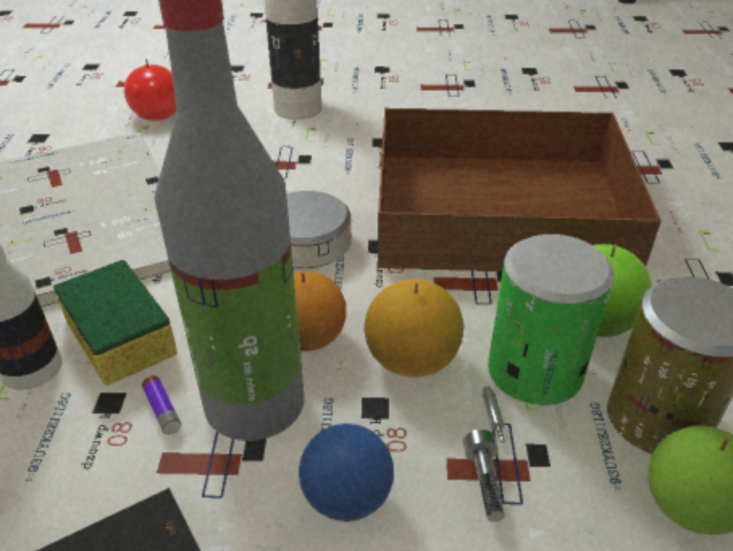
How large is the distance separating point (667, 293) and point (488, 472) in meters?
0.165

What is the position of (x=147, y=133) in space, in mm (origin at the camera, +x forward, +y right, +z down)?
(864, -259, -168)

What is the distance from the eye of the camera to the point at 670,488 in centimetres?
43.2

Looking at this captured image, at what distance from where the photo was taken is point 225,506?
47.0 cm

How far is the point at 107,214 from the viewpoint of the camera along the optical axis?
709 mm

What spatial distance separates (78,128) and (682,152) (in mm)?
707

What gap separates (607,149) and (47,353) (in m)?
0.585

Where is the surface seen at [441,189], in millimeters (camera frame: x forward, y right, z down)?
(763, 79, -89)

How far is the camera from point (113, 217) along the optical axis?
2.313ft

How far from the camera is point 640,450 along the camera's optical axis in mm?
505

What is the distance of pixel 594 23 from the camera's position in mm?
1134

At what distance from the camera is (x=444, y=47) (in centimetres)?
106.1

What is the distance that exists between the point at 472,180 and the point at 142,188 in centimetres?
34.5

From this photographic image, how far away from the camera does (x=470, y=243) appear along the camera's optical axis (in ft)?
2.109

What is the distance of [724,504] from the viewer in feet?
1.367

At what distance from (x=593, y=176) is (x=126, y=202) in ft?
1.603

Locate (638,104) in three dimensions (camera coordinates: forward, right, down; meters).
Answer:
(0.922, 0.343, -0.215)
